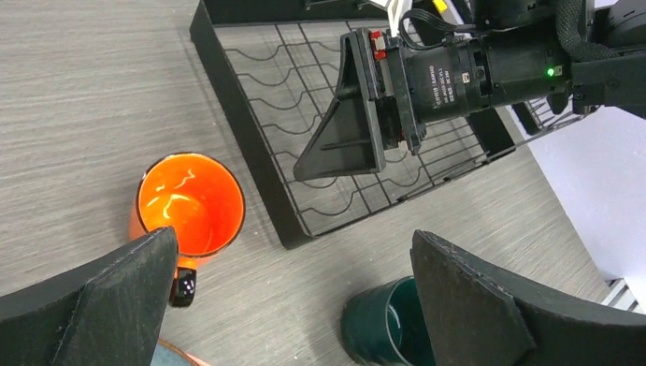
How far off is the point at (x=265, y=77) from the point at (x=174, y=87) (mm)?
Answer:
That's roughly 120 mm.
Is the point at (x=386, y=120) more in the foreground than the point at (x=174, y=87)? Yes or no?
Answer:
yes
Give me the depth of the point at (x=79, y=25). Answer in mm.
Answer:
Roughly 414 mm from the viewpoint.
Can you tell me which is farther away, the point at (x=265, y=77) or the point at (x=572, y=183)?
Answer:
The farther one is the point at (x=572, y=183).
